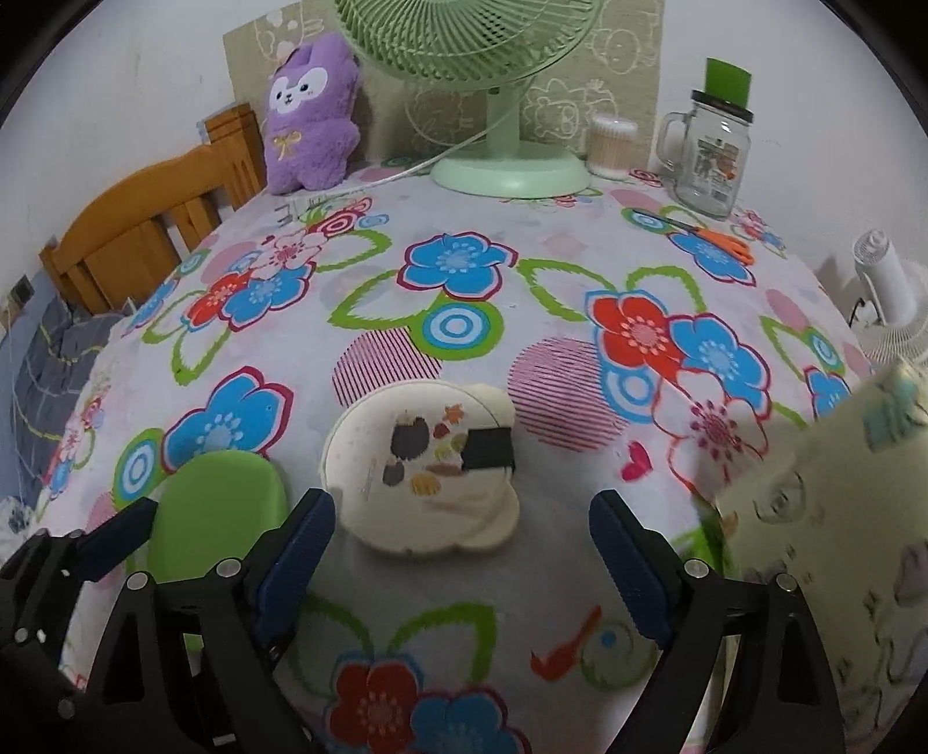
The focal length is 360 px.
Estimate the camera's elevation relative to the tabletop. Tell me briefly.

It's 12.6cm up.

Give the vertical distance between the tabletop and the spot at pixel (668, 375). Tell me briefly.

It's 0.0cm up.

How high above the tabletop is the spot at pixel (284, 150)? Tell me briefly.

It's 6.2cm up.

